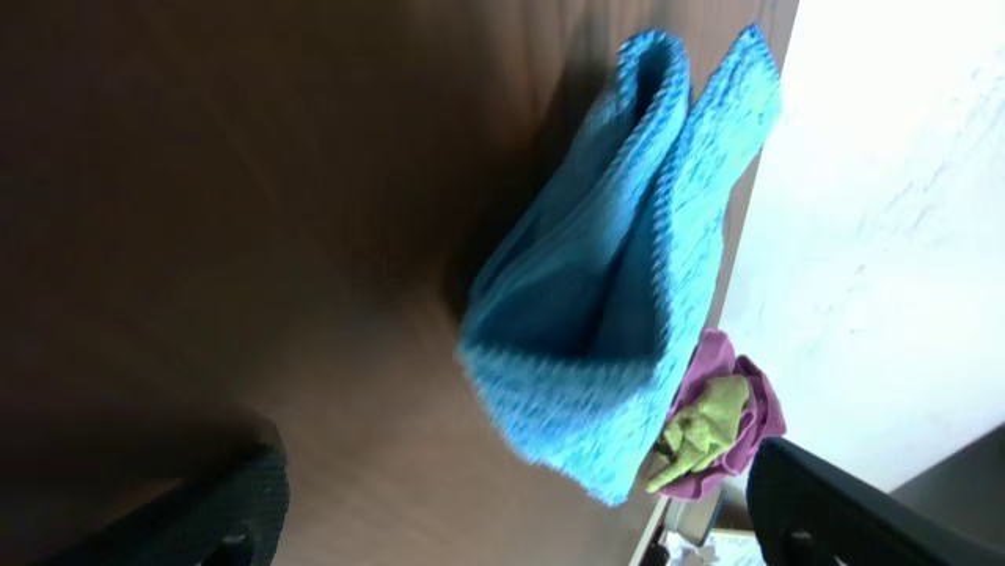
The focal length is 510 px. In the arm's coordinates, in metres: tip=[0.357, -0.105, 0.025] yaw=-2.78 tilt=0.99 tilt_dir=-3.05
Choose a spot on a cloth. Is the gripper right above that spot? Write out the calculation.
Cloth: at (591, 291)
Going straight down, the gripper lands at: (358, 374)
Offset right in the picture ≈ 0.046 m
Offset up in the picture ≈ 0.007 m
Picture right, in the arm's axes = (cos(yaw), sin(yaw)) = (cos(-2.78), sin(-2.78)) = (-0.935, -0.354)
Picture up, in the arm's axes = (-sin(yaw), cos(yaw)) = (0.354, -0.935)
Move = offset right * picture right + offset up * picture up = 0.046 * (-0.935, -0.354) + 0.007 * (0.354, -0.935) = (-0.041, -0.023) m
New position = tip + move = (0.357, -0.105) + (-0.041, -0.023) = (0.316, -0.128) m
Distance to move = sqrt((-0.041)^2 + (-0.023)^2) = 0.047 m
Lined up (within 0.02 m)? 0.047 >= 0.02, so no
